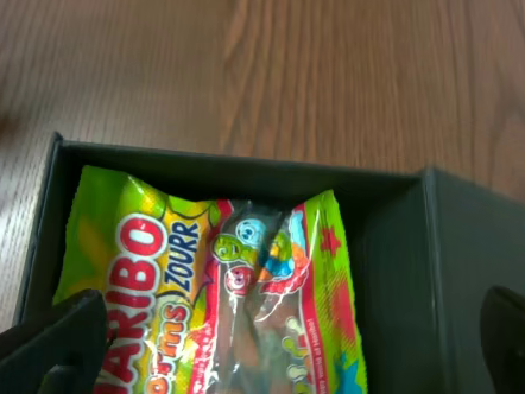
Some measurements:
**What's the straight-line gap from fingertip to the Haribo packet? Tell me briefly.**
The gap is 5.0in.

